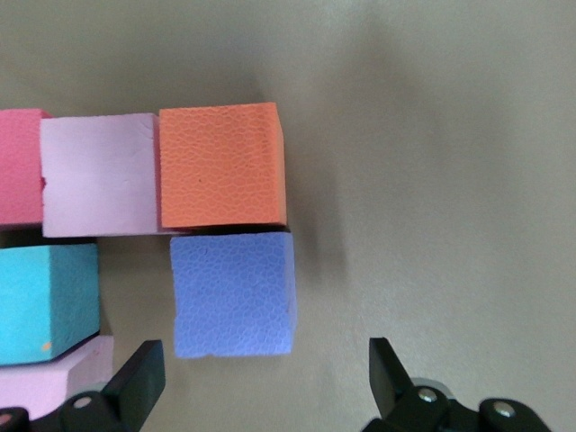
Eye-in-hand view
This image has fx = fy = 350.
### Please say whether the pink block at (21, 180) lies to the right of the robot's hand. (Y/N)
N

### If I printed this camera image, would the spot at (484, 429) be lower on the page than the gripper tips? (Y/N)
Y.

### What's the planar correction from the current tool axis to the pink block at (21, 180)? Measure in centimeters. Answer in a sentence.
In the end effector's frame, pointing the fingers straight at the pink block at (21, 180) calls for a shift of 12.4 cm left and 7.7 cm up.

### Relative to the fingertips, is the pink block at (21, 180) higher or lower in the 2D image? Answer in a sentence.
In the 2D image, the pink block at (21, 180) appears higher than the fingertips.

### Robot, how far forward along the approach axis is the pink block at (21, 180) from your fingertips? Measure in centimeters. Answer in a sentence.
The approach-axis offset between the TCP and the pink block at (21, 180) is 1.9 cm.

